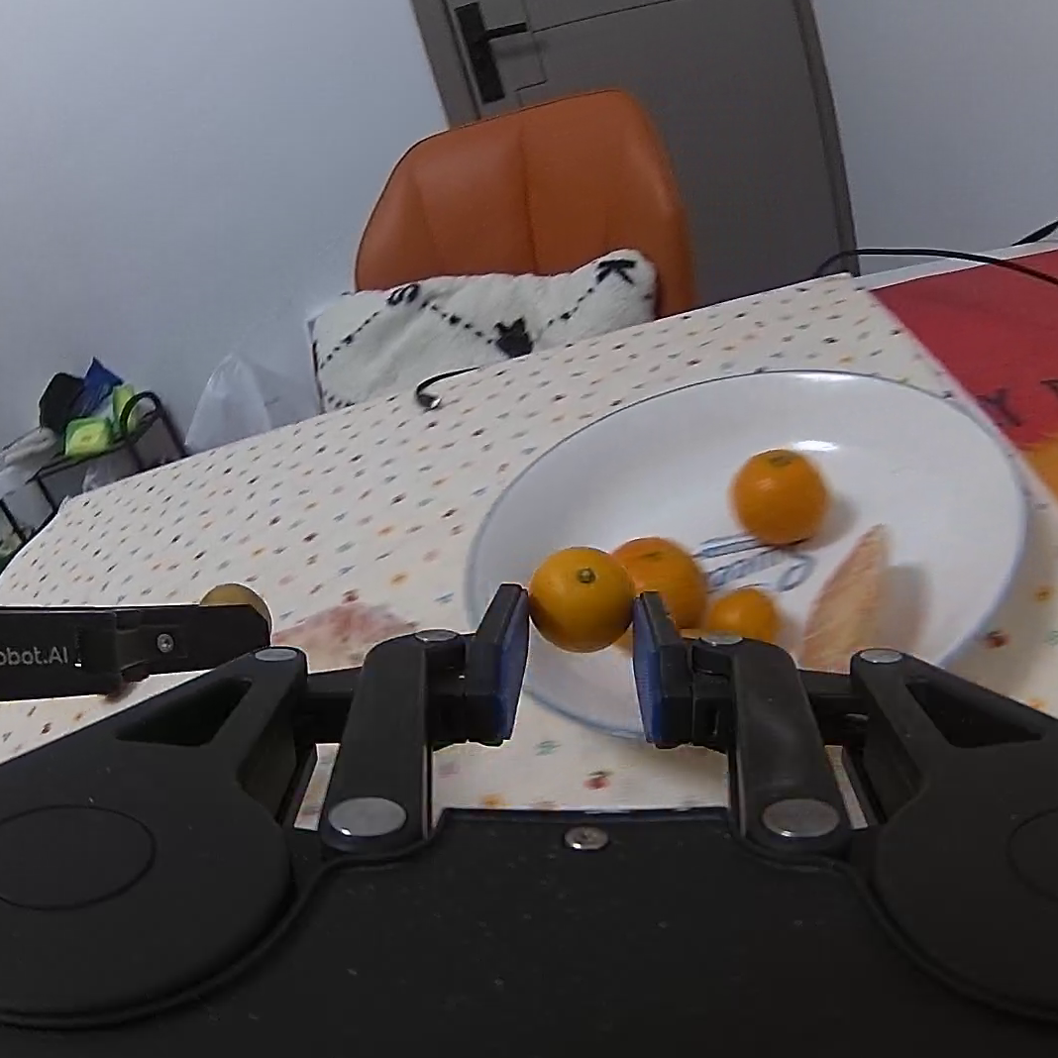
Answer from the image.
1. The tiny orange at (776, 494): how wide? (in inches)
1.5 inches
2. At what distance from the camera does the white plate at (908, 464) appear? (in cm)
28.5 centimetres
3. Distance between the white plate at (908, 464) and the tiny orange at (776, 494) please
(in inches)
2.4 inches
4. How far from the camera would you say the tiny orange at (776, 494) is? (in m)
0.276 metres
